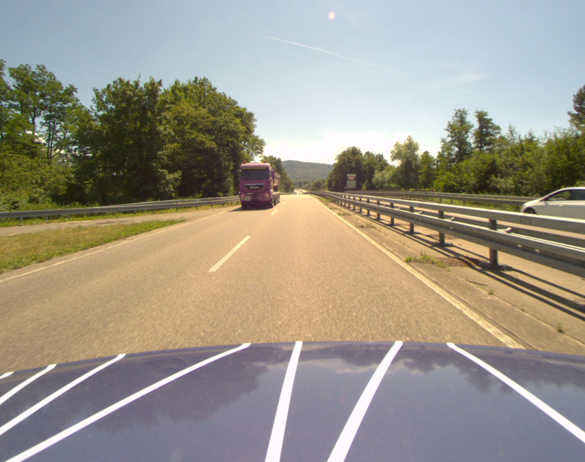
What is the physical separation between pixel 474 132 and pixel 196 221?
57.9m

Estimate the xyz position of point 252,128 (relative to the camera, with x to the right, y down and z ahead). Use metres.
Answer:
(-5.48, -14.08, 39.19)

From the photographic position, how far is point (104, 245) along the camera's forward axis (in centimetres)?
932

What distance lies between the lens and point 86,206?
2011 cm

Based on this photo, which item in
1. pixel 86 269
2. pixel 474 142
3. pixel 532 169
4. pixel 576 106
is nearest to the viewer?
pixel 86 269

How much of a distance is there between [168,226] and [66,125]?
145 feet

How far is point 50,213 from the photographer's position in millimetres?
16775

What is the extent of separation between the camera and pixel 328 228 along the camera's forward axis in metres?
12.0

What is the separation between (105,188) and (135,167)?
2.96m

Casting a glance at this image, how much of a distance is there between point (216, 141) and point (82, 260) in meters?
25.9

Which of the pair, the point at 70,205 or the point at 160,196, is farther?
the point at 160,196

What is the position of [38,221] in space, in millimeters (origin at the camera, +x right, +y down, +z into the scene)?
(-14320, -609, 17034)

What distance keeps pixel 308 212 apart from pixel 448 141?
1997 inches

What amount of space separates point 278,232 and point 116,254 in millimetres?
5123

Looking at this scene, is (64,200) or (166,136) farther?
(166,136)

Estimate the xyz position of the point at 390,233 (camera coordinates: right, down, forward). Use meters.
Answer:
(3.44, 0.06, 10.40)

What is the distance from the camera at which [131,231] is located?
12017 millimetres

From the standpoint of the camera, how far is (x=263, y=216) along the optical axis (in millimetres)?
17335

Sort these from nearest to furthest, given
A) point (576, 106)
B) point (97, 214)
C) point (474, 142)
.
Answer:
point (97, 214) → point (576, 106) → point (474, 142)

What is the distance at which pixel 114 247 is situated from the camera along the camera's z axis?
9.43 meters

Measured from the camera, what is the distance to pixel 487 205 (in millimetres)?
23704

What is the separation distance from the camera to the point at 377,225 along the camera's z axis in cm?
1231

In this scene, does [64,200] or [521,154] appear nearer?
[64,200]
